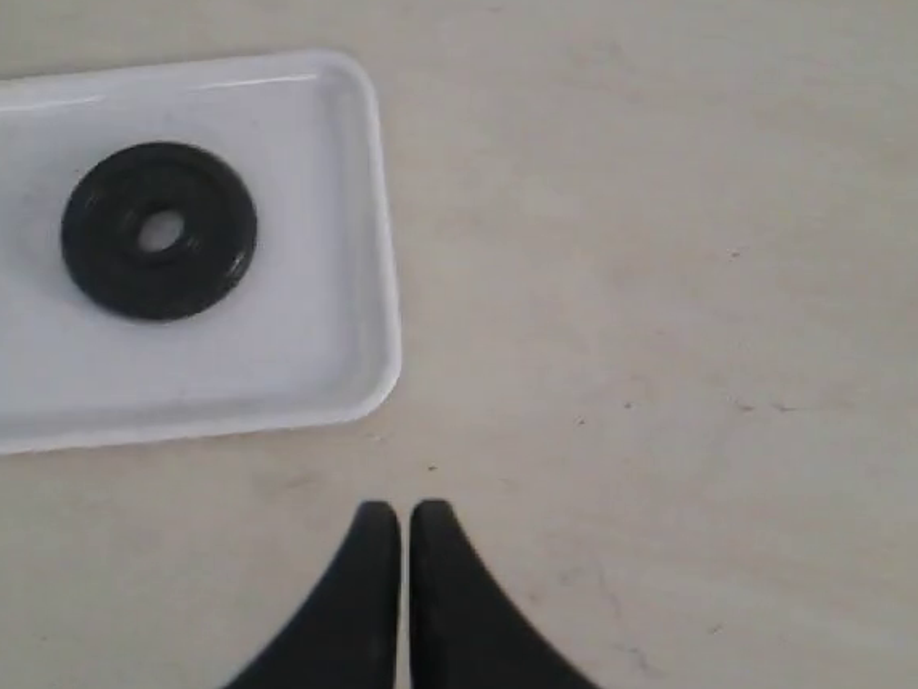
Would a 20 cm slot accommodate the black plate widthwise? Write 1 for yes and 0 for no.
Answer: 1
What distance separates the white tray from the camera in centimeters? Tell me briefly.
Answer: Its depth is about 36.1 cm.
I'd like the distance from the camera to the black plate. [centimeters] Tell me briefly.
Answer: It's about 38.4 cm away.
